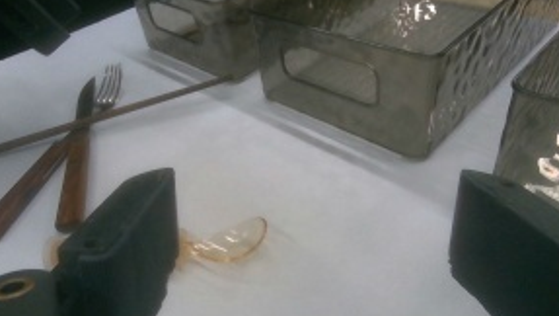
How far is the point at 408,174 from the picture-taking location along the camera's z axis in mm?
274

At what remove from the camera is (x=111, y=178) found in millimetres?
306

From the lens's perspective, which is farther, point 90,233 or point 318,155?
point 318,155

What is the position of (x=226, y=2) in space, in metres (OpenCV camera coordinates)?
(-0.042, -0.124, 0.341)

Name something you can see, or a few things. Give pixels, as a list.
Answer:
- clear amber plastic spoon (224, 242)

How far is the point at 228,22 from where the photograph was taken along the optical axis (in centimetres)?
35.2

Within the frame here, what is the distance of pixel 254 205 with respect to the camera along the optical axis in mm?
268

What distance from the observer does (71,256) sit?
64 millimetres

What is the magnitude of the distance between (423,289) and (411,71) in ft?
0.393

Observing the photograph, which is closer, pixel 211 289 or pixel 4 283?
pixel 4 283

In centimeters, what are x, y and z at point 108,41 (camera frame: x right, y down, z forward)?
(-20.1, -13.6, 49.8)

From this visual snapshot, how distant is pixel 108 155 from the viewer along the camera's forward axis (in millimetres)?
329

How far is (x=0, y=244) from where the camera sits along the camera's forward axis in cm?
26.8

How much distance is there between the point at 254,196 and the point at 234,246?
0.041 meters

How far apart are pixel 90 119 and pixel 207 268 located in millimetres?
194

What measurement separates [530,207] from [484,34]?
221mm

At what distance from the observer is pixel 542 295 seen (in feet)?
0.238

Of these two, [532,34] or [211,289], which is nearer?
[211,289]
